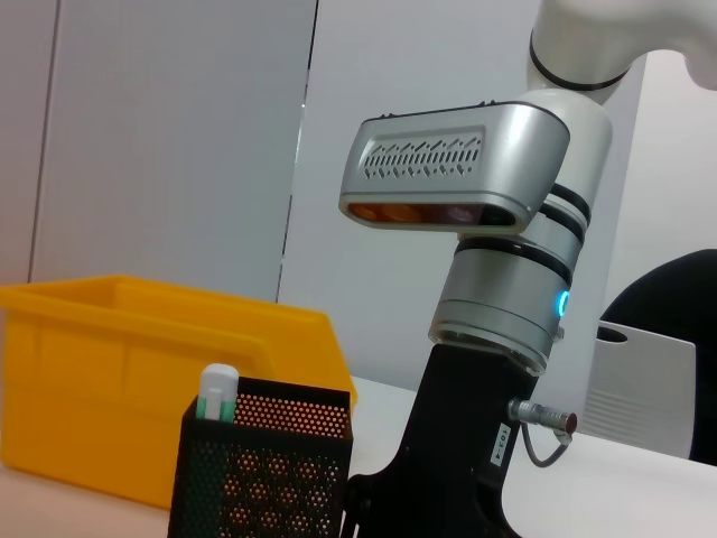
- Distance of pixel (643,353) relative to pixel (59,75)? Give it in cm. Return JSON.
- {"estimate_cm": 136.8}
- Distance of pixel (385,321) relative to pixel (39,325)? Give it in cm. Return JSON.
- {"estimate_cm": 50.5}
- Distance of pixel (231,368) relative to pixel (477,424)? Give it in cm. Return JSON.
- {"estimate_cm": 11.5}
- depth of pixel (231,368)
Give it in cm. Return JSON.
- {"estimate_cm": 28.4}
